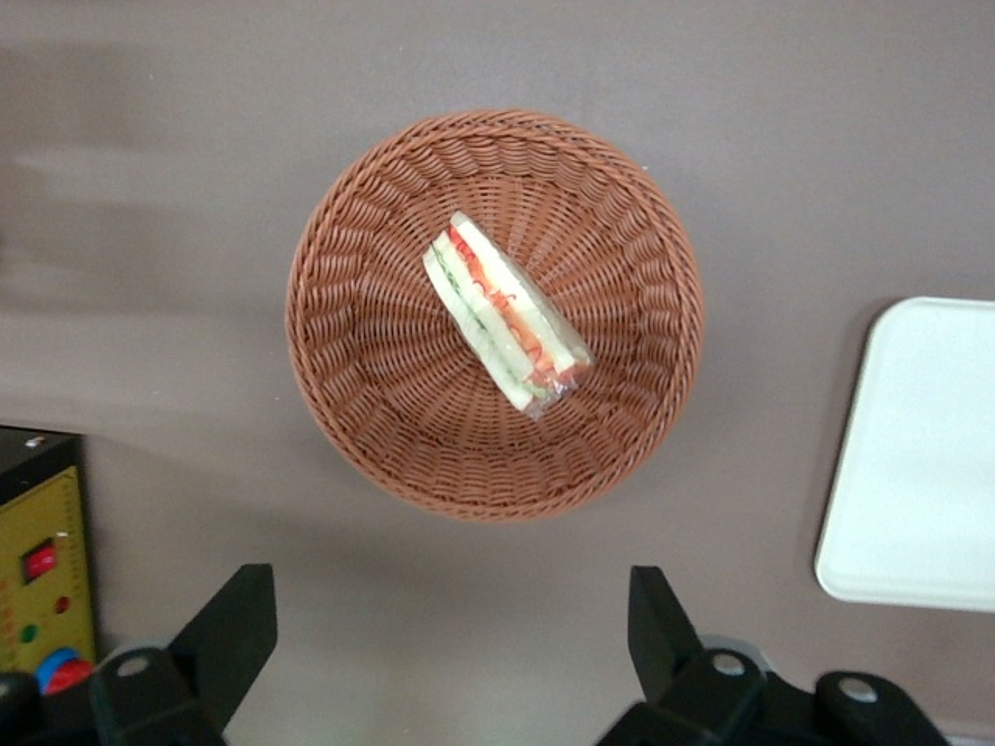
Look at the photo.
[INFO] lateral correction for the round reddish-brown basket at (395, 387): Left.
[INFO] end effector to the round reddish-brown basket axial: 32.2 cm.
